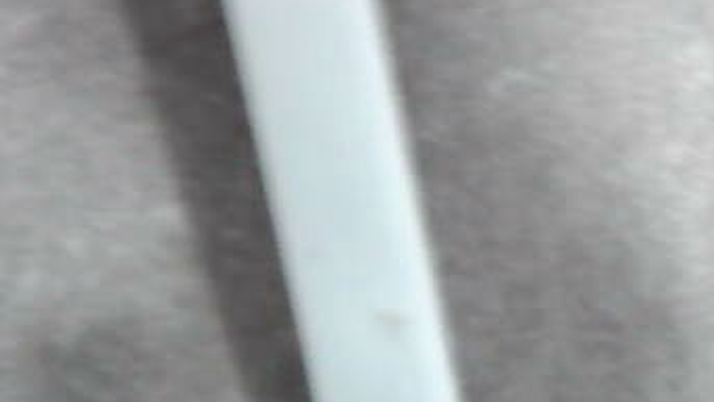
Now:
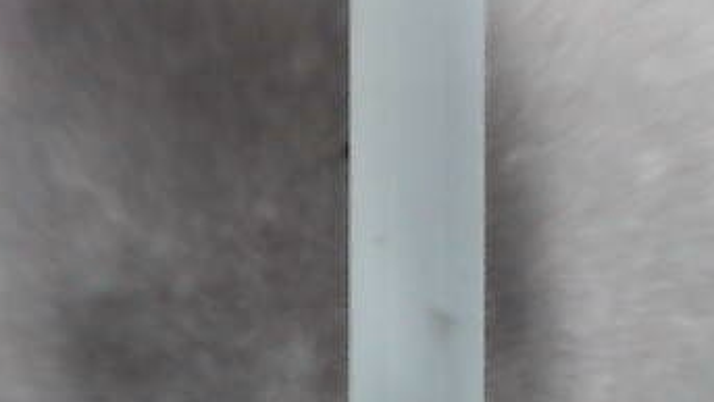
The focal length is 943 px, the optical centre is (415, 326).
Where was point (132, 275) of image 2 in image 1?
[5, 328]
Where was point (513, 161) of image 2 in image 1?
[497, 91]
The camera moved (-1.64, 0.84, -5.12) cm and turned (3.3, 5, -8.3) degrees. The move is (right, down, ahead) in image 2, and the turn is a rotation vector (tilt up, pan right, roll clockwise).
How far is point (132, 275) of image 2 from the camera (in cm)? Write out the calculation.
Match in image 1: (5, 328)
Lens distortion: small
Corrected for the turn = (5, 328) rotated by (-3.3, -5, 8.3) degrees = (-96, 316)
Shift in x = -96 - 132 = -228 px
Pixels from centre = -96 - 415 = -511 px
Depth = (focal length * move right - pixels from centre * move ahead) / shift = (943 * (-1.64) - (-511) * (-5.12)) / (-228) = (-1546.52 - 2616.32) / (-228) = -4162.84 / (-228) = 18.3 cm
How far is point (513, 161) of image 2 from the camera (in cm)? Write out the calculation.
Match in image 1: (497, 91)
Lens distortion: small
Corrected for the turn = (497, 91) rotated by (-3.3, -5, 8.3) degrees = (443, 157)
Shift in x = 443 - 513 = -70 px
Pixels from centre = 443 - 415 = 28 px
Depth = (focal length * move right - pixels from centre * move ahead) / shift = (943 * (-1.64) - 28 * (-5.12)) / (-70) = (-1546.52 - (-143.36)) / (-70) = -1403.16 / (-70) = 20.0 cm
